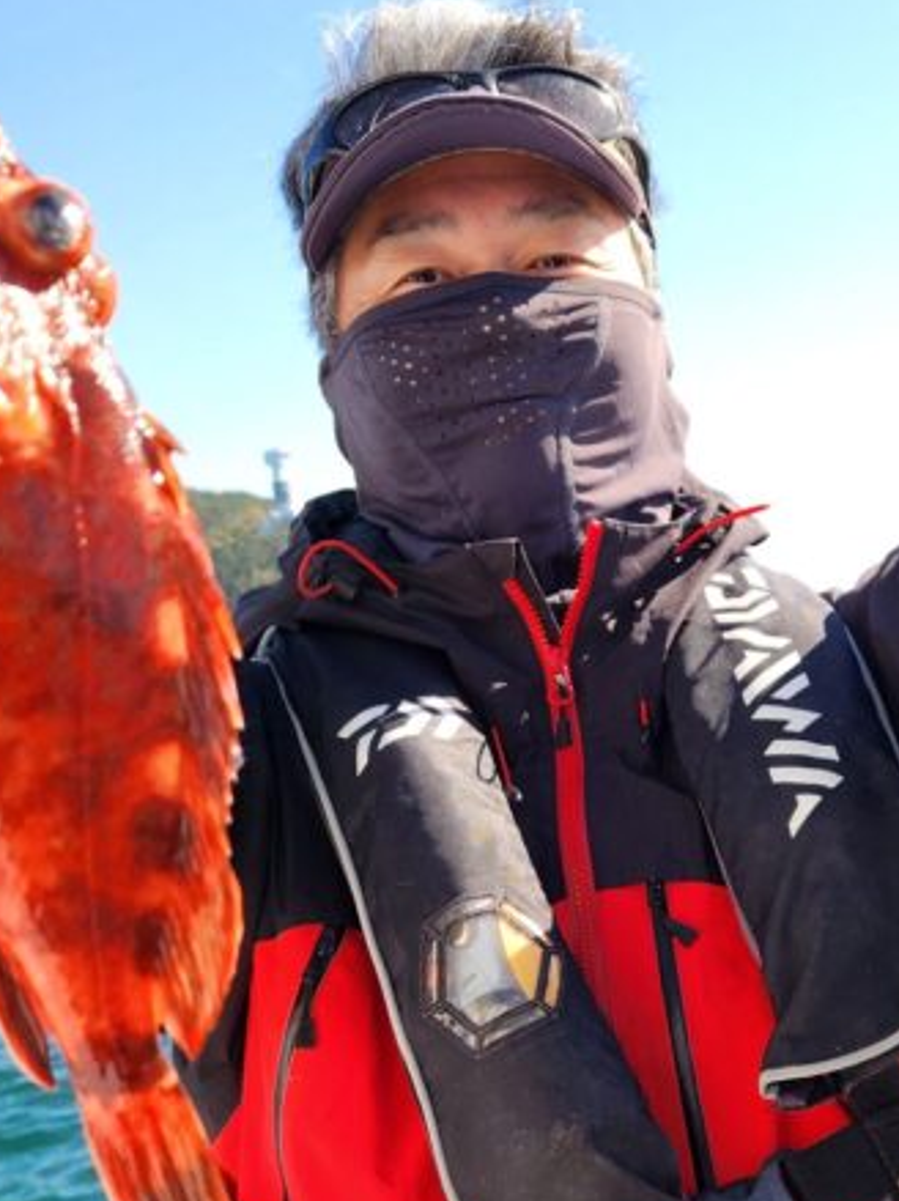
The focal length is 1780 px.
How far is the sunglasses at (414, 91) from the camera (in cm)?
93.0
